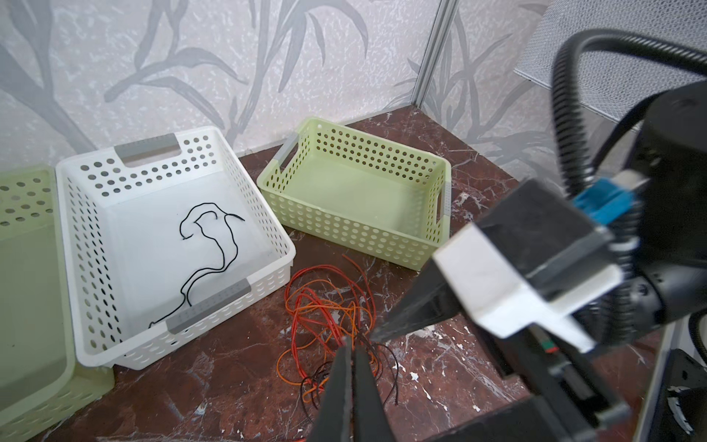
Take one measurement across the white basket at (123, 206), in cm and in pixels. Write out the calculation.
True size ~ 29.8 cm
Edge pixels: (148, 139), (193, 338)
Size in pixels = sqrt((193 - 148)**2 + (338 - 139)**2) = 204 px
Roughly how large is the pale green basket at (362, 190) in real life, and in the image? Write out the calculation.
True size ~ 29.6 cm
Edge pixels: (271, 159), (449, 220)
Size in pixels = sqrt((449 - 271)**2 + (220 - 159)**2) = 188 px
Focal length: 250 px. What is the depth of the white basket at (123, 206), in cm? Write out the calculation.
Depth = focal length * true size / size in pixels = 250 * 29.8 / 204 = 36.5 cm
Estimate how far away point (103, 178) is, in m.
0.375
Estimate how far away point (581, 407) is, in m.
0.114
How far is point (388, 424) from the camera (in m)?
0.061
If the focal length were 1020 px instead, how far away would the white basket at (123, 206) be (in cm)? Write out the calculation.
Depth = focal length * true size / size in pixels = 1020 * 29.8 / 204 = 149.0 cm
